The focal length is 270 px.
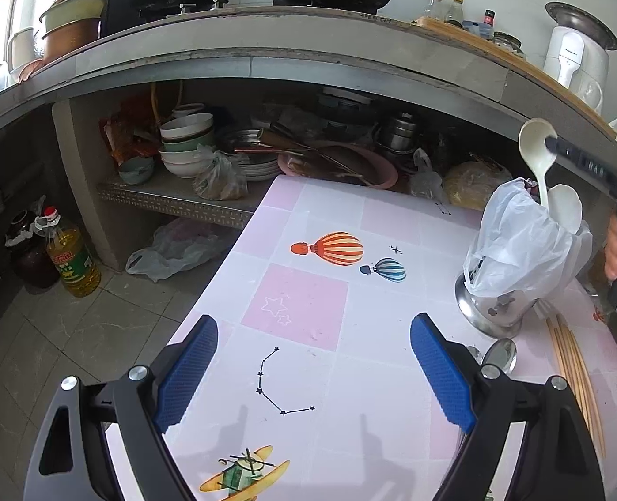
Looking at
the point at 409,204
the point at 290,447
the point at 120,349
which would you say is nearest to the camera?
the point at 290,447

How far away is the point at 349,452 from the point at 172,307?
77.8 cm

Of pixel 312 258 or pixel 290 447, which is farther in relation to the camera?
pixel 312 258

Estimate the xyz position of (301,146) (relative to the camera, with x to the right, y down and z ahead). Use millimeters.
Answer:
(-18, -260, 645)

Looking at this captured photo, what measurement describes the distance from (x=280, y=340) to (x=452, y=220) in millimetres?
375

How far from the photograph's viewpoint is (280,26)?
0.271m

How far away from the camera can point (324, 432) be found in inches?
7.36

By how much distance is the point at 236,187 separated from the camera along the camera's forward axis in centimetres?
61.5

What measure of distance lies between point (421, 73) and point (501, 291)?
0.287m

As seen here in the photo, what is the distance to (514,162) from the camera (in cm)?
68.4

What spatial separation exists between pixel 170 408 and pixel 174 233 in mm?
1015

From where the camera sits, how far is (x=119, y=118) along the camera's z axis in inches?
25.11

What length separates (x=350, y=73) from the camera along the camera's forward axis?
1.097 feet

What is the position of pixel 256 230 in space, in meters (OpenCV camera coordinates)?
(-0.071, -0.027, 0.368)

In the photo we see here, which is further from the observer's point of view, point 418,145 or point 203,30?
point 418,145

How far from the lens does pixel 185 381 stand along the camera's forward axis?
0.079 meters

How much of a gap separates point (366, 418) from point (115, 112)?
3.195 feet

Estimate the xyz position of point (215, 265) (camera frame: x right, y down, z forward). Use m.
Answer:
(-0.332, 0.052, 0.928)

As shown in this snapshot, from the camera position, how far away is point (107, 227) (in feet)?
2.426

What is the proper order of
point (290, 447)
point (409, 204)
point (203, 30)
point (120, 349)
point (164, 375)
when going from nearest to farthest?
point (164, 375) < point (290, 447) < point (203, 30) < point (409, 204) < point (120, 349)

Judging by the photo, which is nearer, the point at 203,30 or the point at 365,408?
the point at 365,408

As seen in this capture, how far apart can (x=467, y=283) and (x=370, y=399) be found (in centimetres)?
18.3

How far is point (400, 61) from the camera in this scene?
0.898 ft
